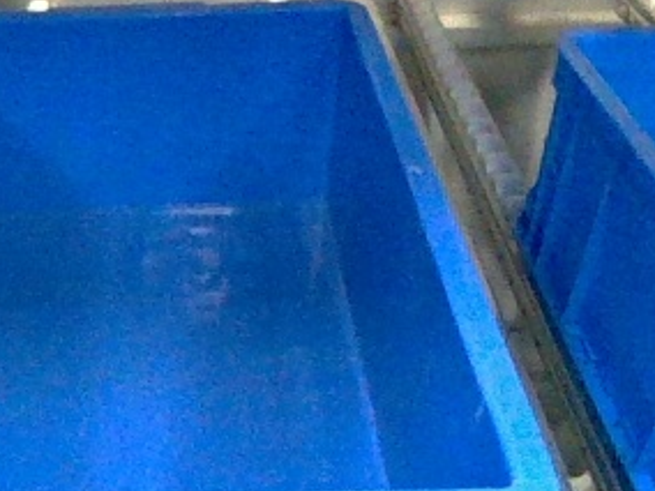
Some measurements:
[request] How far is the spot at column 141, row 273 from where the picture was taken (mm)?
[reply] 707 millimeters.
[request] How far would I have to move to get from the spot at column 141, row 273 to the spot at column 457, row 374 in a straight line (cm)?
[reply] 35.8 centimeters.
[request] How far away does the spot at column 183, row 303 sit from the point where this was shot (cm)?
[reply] 67.6 centimeters.
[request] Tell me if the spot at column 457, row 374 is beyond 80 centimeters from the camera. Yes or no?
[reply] No.
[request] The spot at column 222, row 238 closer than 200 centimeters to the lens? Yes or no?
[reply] Yes.
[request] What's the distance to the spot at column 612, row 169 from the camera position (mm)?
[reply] 586 millimeters.
